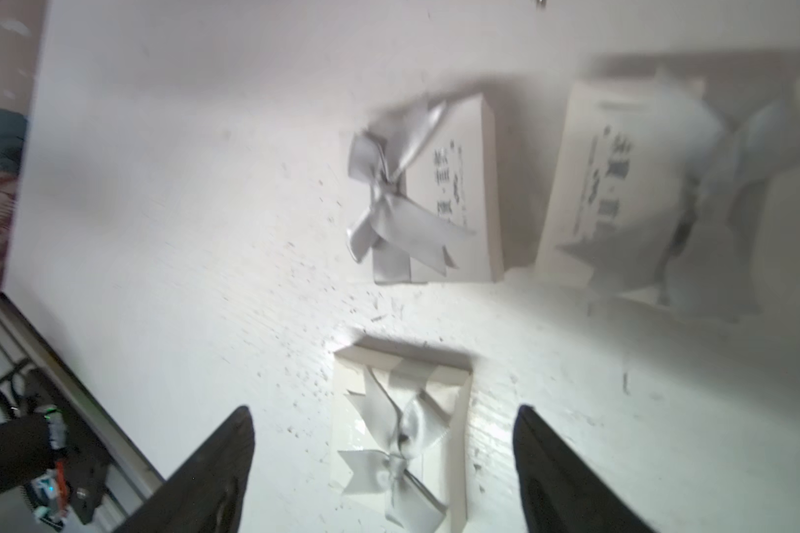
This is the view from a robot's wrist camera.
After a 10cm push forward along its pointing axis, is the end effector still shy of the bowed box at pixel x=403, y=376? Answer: no
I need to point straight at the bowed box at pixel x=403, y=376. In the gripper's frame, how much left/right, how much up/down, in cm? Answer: right by 0.9cm and down by 4.9cm
